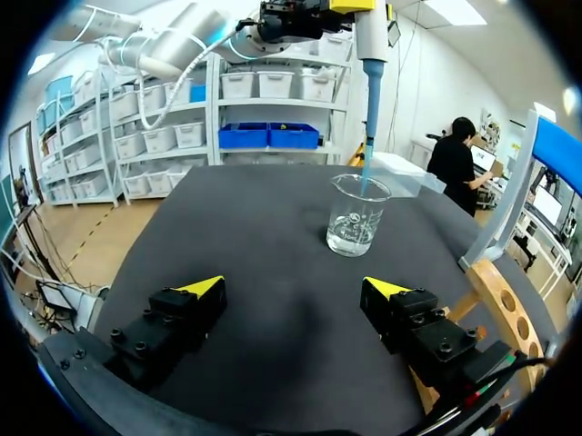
> depth from camera for the spot at pixel (243,362)
Tell me briefly.
It's 10.9 cm away.
> How far does the camera sit from the spot at pixel (396,177)? Tell me briefly.
Close to 34.8 cm.
> Roughly how far is the spot at pixel (243,362) from the spot at pixel (396,177) in the actual scene? Tell me briefly.
Roughly 39.1 cm in a straight line.
> is the spot at pixel (321,123) closer than 100 cm to the camera
Nope
> State how much farther from the camera the spot at pixel (386,77) is than the spot at pixel (330,51). Tell me briefly.
The spot at pixel (386,77) is farther by 50.2 cm.
> Is the spot at pixel (412,225) in excess of 50 cm from the lens?
Nope
